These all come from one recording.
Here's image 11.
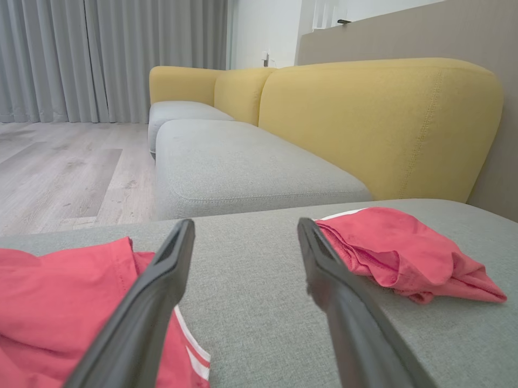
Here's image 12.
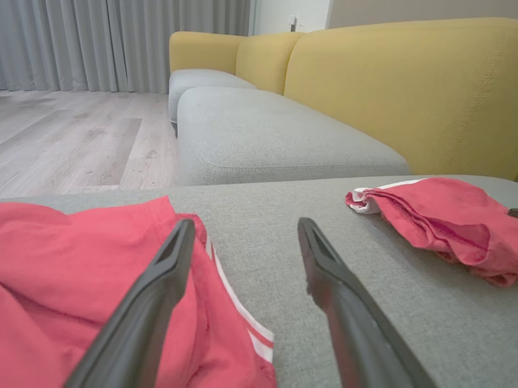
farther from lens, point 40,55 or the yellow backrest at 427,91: point 40,55
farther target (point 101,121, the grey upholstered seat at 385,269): point 101,121
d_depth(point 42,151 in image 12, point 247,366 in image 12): 1.19 m
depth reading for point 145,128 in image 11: 2.86 m
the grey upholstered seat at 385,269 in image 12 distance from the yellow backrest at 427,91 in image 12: 0.66 m
